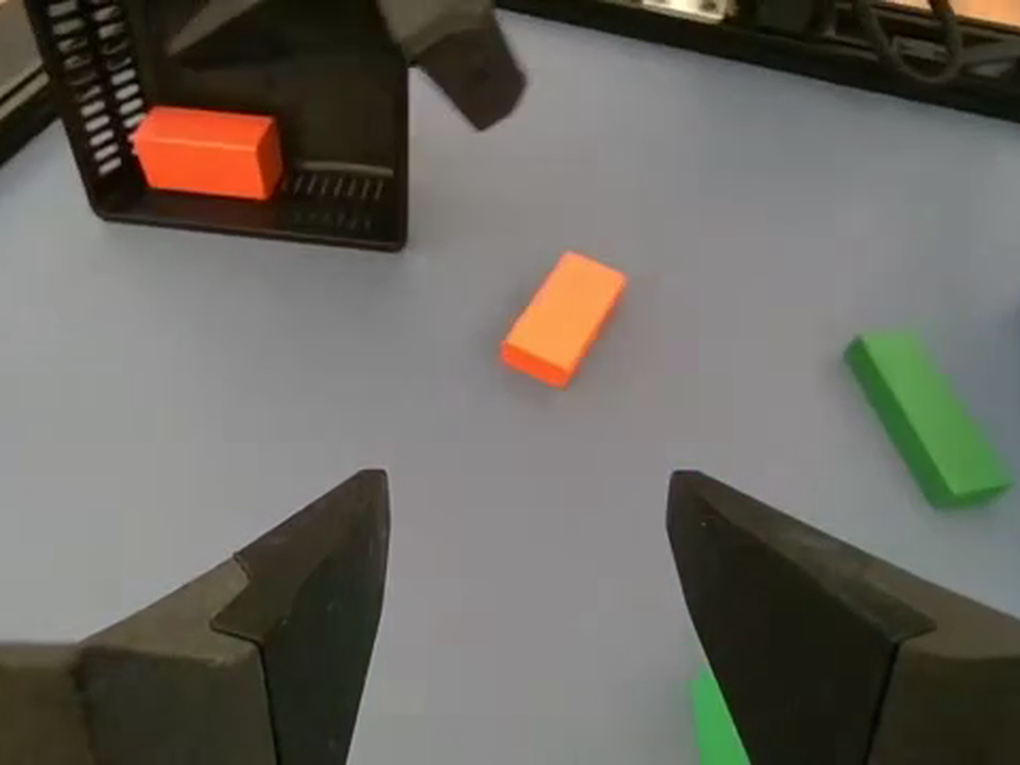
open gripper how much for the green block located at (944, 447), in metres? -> 0.030 metres
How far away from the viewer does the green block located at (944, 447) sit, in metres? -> 0.260 metres
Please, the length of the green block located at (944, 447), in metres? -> 0.077 metres
